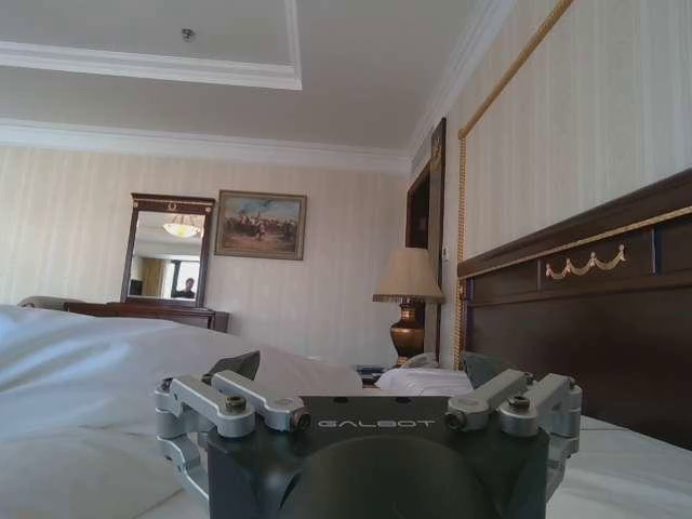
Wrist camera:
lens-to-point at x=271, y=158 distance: 396 centimetres
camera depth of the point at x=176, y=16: 252 centimetres
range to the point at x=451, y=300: 241 centimetres
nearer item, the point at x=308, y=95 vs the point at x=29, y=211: the point at x=308, y=95
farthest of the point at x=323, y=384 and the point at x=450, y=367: the point at x=450, y=367
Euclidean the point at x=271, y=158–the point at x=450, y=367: 257 centimetres
